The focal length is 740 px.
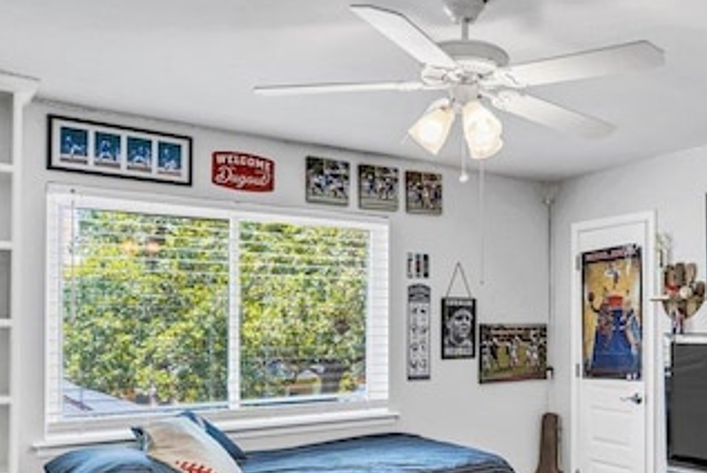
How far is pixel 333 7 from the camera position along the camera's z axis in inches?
99.0

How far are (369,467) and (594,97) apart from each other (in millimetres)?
1983

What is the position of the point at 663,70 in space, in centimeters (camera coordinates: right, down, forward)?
(125, -68, 289)

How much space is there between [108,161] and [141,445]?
138 cm

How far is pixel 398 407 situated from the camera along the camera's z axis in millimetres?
4496

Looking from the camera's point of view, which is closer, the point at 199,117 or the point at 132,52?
the point at 132,52

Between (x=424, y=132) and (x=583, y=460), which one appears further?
(x=583, y=460)

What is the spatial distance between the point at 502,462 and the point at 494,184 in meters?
2.14

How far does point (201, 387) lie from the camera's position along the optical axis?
13.2 ft

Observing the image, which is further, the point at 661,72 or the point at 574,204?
the point at 574,204

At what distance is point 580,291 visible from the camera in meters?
4.85

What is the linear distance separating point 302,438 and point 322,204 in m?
1.33

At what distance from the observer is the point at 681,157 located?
4196 mm

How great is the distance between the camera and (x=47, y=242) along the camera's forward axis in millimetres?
3726

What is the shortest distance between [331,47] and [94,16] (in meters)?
0.77

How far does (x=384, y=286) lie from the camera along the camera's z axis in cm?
456

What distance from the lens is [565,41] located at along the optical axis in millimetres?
2646

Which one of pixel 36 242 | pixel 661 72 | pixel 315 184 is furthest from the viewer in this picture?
pixel 315 184

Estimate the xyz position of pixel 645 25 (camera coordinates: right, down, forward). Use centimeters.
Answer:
(100, -72, 248)

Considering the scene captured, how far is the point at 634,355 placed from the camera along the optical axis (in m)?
4.39

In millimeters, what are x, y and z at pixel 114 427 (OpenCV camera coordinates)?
(-1118, 929, 3755)

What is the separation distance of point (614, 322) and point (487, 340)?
2.80 ft

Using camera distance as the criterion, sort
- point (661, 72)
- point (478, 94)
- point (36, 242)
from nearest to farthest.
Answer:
point (478, 94) → point (661, 72) → point (36, 242)
